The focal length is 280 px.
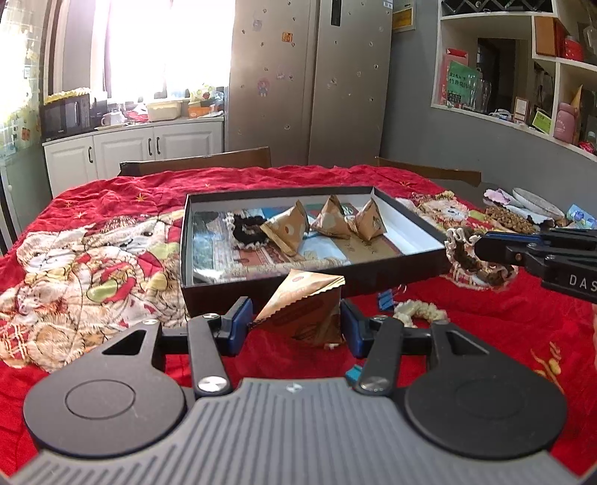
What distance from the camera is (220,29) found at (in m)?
1.624

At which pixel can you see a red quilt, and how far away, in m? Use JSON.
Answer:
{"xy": [111, 193], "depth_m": 0.455}

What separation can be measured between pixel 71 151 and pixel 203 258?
185.0cm

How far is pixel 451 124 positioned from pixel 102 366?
1.448 m

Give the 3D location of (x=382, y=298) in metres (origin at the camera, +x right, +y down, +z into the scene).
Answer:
(0.090, 0.063, 0.274)

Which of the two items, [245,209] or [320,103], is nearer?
[245,209]

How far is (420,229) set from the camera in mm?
375

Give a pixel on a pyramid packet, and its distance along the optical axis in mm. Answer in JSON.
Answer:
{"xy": [305, 313], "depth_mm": 133}

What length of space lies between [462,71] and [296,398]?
1.470 meters

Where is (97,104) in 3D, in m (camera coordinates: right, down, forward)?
(-1.373, -0.921, 1.393)

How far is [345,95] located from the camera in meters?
1.382

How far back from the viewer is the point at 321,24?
1.147 meters

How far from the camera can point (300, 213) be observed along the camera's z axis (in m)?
0.333

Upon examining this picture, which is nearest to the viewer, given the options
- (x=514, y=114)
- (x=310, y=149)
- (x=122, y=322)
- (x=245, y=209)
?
(x=122, y=322)

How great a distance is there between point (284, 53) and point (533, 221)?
1305 mm

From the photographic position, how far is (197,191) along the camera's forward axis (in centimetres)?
49.3

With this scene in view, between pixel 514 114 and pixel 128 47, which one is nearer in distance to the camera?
pixel 514 114

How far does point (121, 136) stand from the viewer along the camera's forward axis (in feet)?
4.731

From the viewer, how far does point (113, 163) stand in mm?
1495
